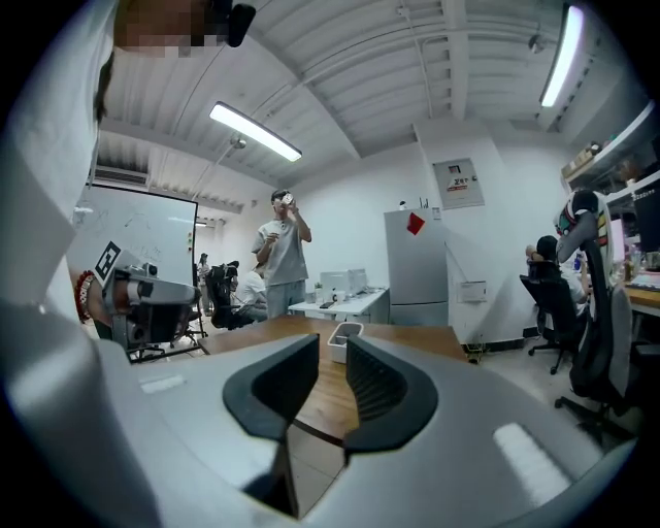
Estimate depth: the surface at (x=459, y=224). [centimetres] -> ~134.0 centimetres
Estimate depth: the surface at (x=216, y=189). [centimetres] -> ~290.9 centimetres
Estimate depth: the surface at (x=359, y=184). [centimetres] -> ~217.2 centimetres
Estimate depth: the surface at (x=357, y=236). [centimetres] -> ~216.5 centimetres
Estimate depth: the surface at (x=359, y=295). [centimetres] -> ~146.7 centimetres
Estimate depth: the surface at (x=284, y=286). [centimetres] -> ~135.9 centimetres
